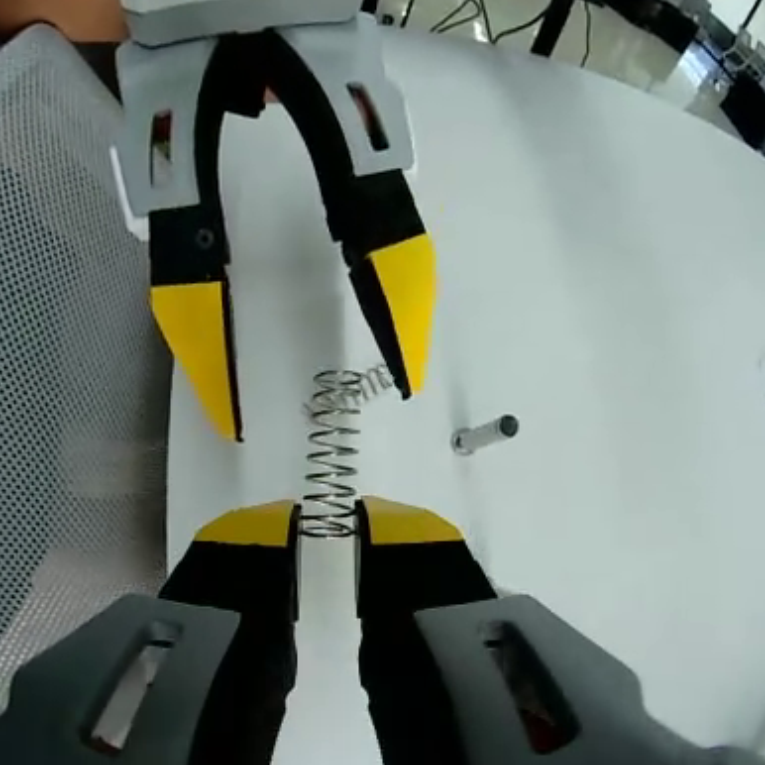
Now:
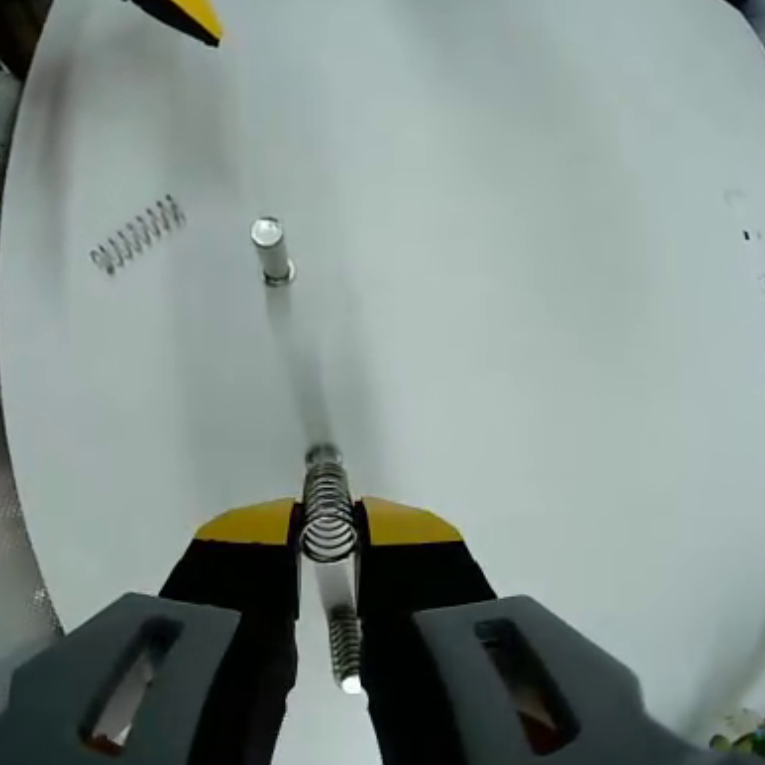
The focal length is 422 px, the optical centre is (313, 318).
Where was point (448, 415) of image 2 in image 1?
[567, 555]
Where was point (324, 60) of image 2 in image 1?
[493, 252]
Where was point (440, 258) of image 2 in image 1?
[573, 437]
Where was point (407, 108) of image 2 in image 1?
[553, 307]
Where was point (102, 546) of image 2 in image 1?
hidden
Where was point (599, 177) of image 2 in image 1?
[674, 365]
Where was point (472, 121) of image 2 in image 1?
[596, 321]
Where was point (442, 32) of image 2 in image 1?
[574, 232]
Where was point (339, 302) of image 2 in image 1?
[505, 470]
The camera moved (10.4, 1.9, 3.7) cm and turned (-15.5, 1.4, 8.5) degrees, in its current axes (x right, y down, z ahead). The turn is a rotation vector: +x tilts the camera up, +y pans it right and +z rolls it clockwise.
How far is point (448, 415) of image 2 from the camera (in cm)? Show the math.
Match in image 1: (567, 555)
Lens distortion: too large to triangulate
Estimated depth: about 19.4 cm
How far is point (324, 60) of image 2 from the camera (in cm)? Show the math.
Match in image 1: (493, 252)
Lens distortion: too large to triangulate
Estimated depth: about 22.8 cm
